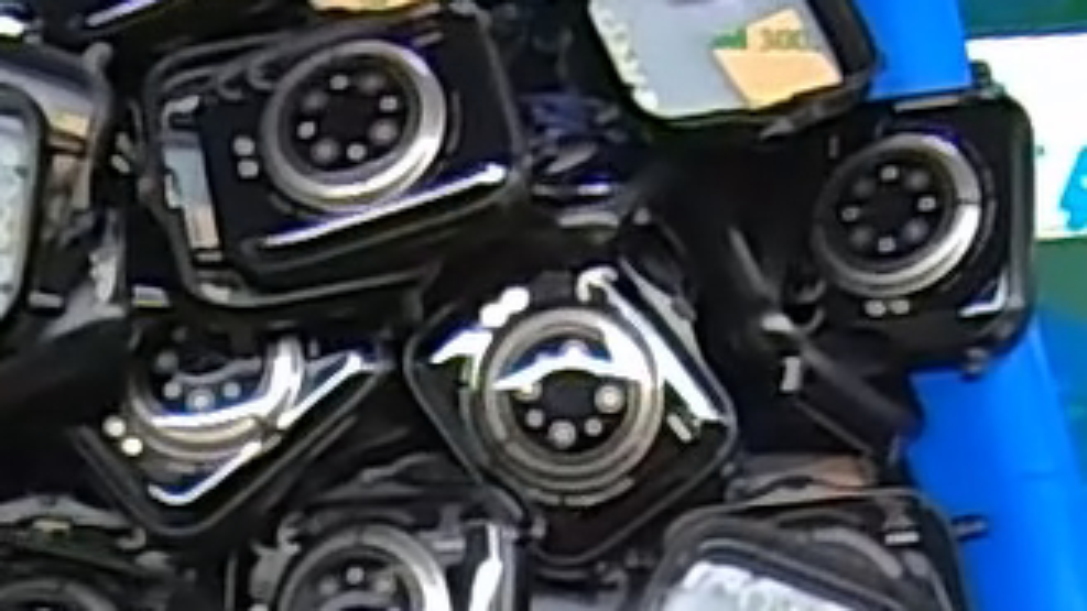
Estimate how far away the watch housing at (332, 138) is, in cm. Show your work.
Opposite edges: (143, 196), (522, 121)
Real span ~ 5.3 cm
Apparent span = sqrt((522 - 143)**2 + (196 - 121)**2) = 386 px
Focal length ~ 1880 px
Depth = focal length * real span / apparent span = 1880 * 5.3 / 386 = 25.8 cm
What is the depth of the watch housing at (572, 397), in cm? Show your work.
Opposite edges: (502, 287), (657, 522)
Real span ~ 3.9 cm
Apparent span = sqrt((657 - 502)**2 + (522 - 287)**2) = 282 px
Depth = focal length * real span / apparent span = 1880 * 3.9 / 282 = 26.0 cm
